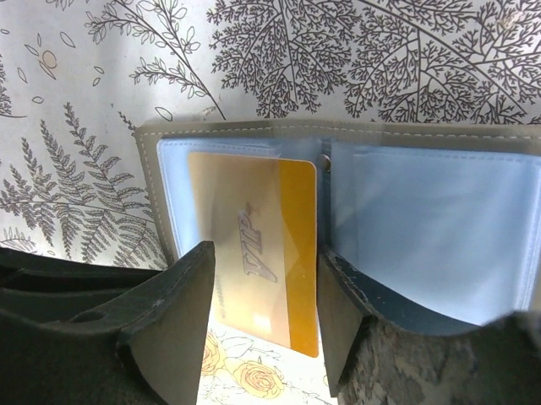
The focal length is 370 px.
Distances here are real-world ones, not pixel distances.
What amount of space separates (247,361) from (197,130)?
12.3cm

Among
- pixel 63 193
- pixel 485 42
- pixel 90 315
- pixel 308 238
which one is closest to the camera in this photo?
pixel 90 315

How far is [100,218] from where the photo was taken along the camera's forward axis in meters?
0.18

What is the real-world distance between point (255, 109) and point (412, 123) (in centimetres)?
5.6

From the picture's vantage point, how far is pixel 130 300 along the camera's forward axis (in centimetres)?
8.6

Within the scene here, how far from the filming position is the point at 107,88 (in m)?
0.15

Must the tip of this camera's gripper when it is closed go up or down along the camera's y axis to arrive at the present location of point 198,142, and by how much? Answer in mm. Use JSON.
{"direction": "up", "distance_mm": 44}

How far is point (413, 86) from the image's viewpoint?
12.0 cm

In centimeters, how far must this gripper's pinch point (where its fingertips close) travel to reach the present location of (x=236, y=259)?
1.5

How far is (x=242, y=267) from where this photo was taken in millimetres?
157

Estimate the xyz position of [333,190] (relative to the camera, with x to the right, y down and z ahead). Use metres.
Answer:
(0.023, -0.004, 0.133)

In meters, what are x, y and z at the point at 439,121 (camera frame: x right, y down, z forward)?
(0.056, -0.027, 0.122)

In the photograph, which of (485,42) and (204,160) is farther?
(204,160)

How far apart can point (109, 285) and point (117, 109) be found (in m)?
0.07

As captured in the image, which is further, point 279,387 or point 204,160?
point 279,387

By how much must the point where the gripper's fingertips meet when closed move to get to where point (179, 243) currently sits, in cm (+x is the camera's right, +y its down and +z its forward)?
(-3.9, -0.1, 2.0)

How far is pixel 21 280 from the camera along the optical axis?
0.12 meters

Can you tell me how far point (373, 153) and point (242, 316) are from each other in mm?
96

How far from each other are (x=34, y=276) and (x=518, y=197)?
15.8 centimetres

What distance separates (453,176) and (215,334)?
0.14 meters

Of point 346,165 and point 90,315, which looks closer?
point 90,315

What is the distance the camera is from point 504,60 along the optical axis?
11.0 centimetres

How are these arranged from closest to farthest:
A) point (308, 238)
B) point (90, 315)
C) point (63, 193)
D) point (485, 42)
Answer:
point (90, 315) → point (485, 42) → point (308, 238) → point (63, 193)

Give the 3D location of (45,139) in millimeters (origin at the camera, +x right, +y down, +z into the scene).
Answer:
(-110, -31, 175)

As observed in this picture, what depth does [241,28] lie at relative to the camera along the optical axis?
0.13 meters

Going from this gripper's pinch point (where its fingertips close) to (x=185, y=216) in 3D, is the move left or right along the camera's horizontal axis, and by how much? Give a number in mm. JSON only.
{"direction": "left", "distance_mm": 35}

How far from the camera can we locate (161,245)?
0.18m
